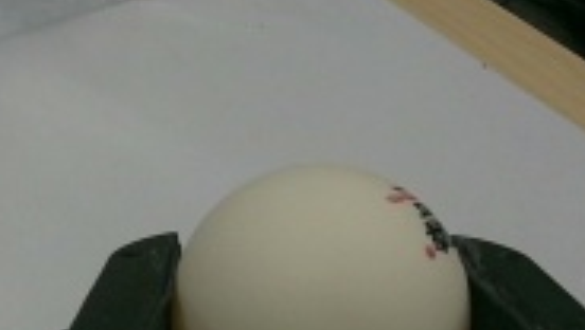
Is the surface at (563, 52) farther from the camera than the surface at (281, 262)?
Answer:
Yes.
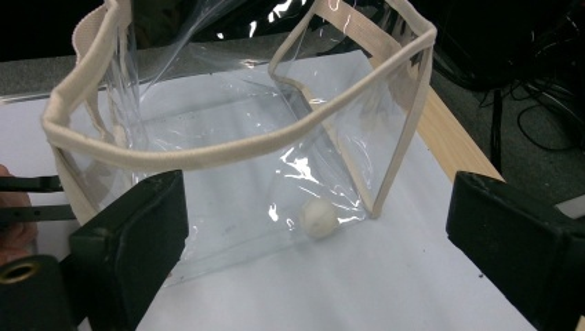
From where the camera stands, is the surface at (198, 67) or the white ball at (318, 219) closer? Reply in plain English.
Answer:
For the surface at (198, 67) versus the white ball at (318, 219), closer to the camera is the white ball at (318, 219).
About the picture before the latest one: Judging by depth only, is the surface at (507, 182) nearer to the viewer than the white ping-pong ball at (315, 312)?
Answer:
No.
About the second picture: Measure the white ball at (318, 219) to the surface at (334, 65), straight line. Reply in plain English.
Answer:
The distance separating the white ball at (318, 219) and the surface at (334, 65) is roughly 25.8 centimeters.
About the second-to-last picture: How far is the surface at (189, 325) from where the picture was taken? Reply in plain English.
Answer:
The camera depth at the surface at (189, 325) is 8.2 centimeters.
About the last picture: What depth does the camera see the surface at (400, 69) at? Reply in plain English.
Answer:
The distance from the camera to the surface at (400, 69) is 22.9 centimeters.
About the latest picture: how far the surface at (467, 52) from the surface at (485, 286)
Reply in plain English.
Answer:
As the crow flies, the surface at (467, 52) to the surface at (485, 286) is 141.4 centimeters.
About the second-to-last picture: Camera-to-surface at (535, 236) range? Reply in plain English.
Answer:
The camera is separated from the surface at (535, 236) by 29.3 centimeters.
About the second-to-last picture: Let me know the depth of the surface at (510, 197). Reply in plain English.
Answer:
The camera sees the surface at (510, 197) at a depth of 30.7 centimeters.
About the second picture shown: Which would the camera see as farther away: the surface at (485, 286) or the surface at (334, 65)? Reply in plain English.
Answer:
Between the surface at (485, 286) and the surface at (334, 65), the greater distance from the camera belongs to the surface at (334, 65).
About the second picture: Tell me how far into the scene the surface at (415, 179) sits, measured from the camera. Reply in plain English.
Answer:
The surface at (415, 179) sits 37.5 centimeters from the camera.
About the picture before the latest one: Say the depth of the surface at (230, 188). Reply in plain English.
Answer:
The camera is separated from the surface at (230, 188) by 28.2 centimeters.
